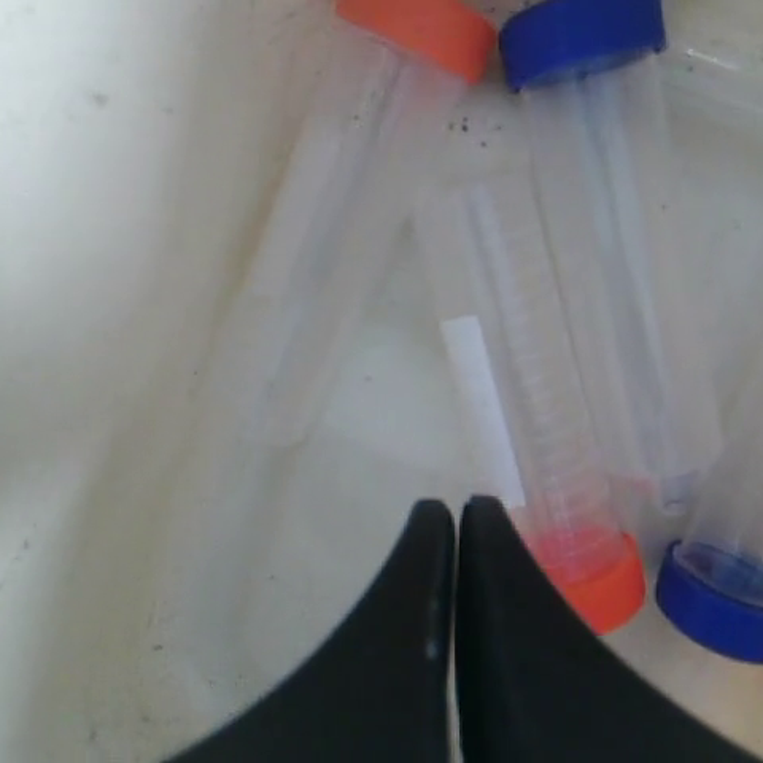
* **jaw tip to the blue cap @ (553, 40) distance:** 103 millimeters.
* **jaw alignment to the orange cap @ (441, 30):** Left by 3 millimeters, up by 77 millimeters.
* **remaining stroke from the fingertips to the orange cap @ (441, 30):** 69 millimeters.
